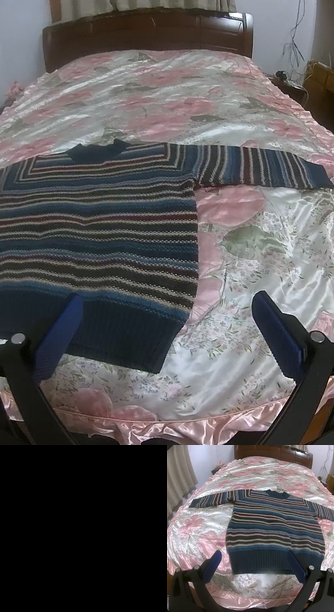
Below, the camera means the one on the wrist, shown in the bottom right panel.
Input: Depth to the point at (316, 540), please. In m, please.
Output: 0.287 m
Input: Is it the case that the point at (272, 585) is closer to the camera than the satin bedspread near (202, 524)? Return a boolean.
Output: True
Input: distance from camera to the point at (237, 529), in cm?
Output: 33.6 cm
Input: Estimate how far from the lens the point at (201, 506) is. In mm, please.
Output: 442 mm
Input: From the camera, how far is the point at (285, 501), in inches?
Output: 18.9 in
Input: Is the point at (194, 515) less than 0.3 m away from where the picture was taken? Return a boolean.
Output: False
